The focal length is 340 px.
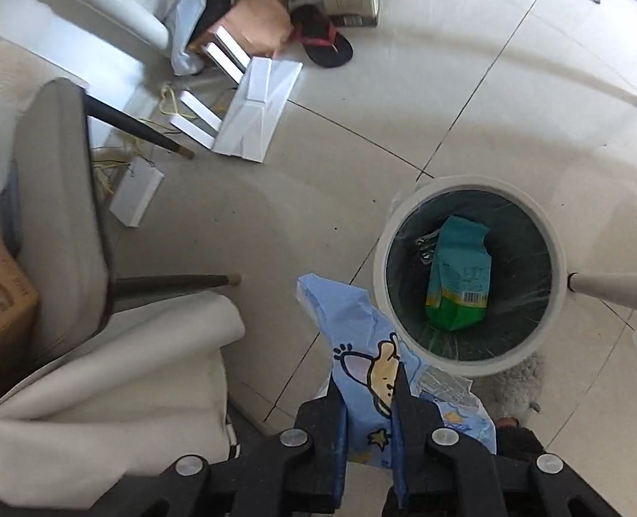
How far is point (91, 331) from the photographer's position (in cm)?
33.3

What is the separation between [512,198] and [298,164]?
0.455m

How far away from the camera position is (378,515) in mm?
623

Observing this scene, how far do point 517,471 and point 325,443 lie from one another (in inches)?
1.91

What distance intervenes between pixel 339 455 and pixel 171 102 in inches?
36.11

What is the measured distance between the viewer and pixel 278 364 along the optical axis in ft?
2.265

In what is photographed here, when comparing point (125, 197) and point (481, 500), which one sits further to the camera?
point (125, 197)

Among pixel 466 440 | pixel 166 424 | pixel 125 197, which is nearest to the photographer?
pixel 466 440

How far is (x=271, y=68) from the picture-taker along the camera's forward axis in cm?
69.5

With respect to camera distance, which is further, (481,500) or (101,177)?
(101,177)

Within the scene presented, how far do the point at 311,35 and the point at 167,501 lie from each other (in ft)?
2.773

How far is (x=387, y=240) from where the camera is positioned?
38.8 cm

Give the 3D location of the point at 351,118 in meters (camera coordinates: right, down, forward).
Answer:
(0.063, -0.299, 0.675)

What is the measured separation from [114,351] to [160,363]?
82mm

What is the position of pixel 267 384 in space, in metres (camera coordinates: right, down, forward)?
(-0.117, 0.270, 0.696)

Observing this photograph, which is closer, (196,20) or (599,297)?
(599,297)

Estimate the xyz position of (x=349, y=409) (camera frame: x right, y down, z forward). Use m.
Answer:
(0.008, 0.045, 0.093)

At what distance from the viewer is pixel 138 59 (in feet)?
2.122

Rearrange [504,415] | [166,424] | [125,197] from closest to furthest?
[166,424]
[504,415]
[125,197]

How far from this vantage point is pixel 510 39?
23.49 inches

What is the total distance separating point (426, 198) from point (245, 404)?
1.957ft

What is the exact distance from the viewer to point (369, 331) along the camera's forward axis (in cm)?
11.1

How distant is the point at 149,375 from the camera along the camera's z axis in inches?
17.77
